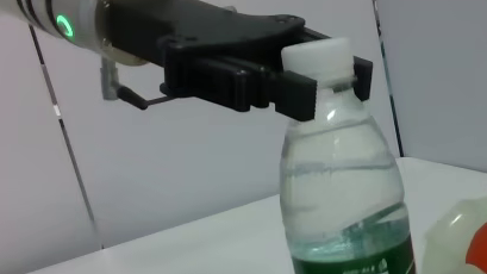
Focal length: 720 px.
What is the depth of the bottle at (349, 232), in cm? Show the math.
True size ≈ 6.0 cm
Edge pixels: (288, 244), (408, 222)
Apparent size = √((408 - 288)² + (244 - 222)²) = 122 px
Distance from the camera = focal length · true size / apparent size = 720 · 6.0 / 122 = 35.4 cm
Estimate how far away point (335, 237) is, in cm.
33.8
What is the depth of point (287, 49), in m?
0.33
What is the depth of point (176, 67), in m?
0.33
